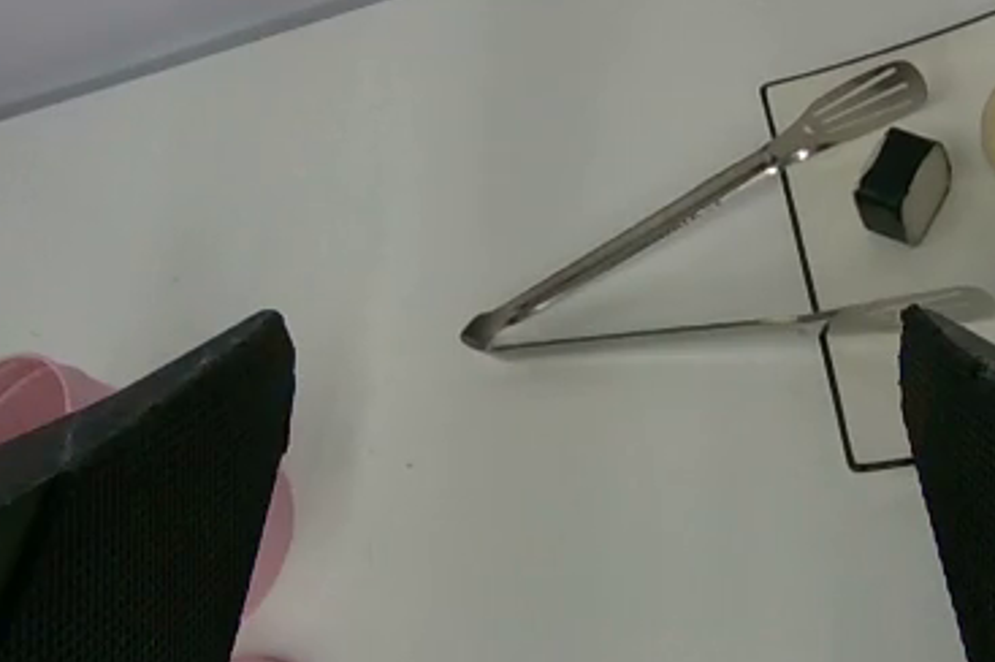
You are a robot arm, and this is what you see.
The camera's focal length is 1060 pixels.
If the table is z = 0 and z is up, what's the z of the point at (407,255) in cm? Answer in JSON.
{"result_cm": 0.0}
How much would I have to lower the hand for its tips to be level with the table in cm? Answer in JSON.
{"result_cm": 34.2}
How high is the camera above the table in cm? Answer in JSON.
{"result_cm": 46.5}
